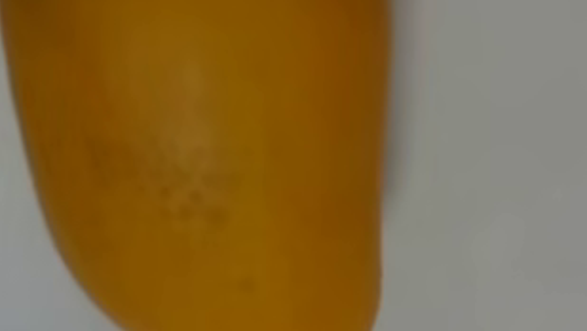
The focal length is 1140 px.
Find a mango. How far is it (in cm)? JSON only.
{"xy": [190, 42], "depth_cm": 16.6}
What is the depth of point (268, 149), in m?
0.174
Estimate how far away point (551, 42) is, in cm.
23.0
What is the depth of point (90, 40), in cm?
16.8
